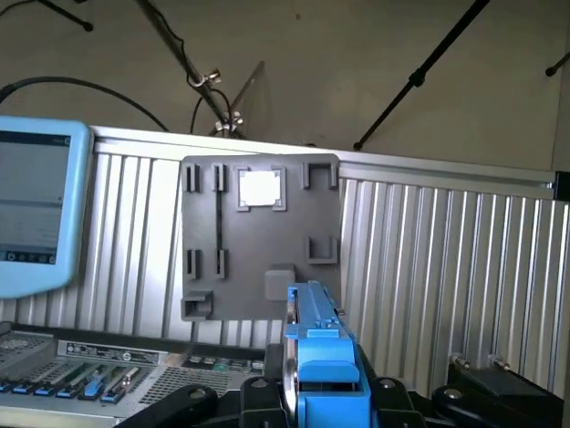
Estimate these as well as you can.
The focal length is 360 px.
Q: How far away does the spot at pixel column 447, row 269 sit from the point where this was shot?
Options: 47.4 cm | 26.1 cm
A: 47.4 cm
Q: For the log: distance between the spot at pixel column 447, row 269 and the spot at pixel column 65, row 334?
Options: 50.6 cm | 24.4 cm
A: 50.6 cm
Q: How far into the scene is the spot at pixel column 65, row 334, counting from the camera?
Options: 11.3 cm | 45.7 cm | 22.8 cm
A: 45.7 cm
Q: Give me the depth of the spot at pixel column 187, row 91.
Options: 132.8 cm | 86.8 cm
A: 132.8 cm
Q: Estimate how far from the lens the spot at pixel column 100, row 239 is.
Options: 23.0 cm | 47.9 cm
A: 47.9 cm
Q: How far is the spot at pixel column 467, row 306 located from the spot at pixel column 305, row 170?
Options: 28.4 cm | 50.9 cm | 15.8 cm | 8.8 cm
A: 28.4 cm
Q: Camera distance of the spot at pixel column 467, row 306?
Options: 94.3 cm | 47.5 cm
A: 47.5 cm
Q: In three-dimensional space, how far apart are the spot at pixel column 399, row 210 and the spot at pixel column 187, row 91?
Options: 202.6 cm | 58.5 cm | 108.9 cm | 377.0 cm
A: 108.9 cm
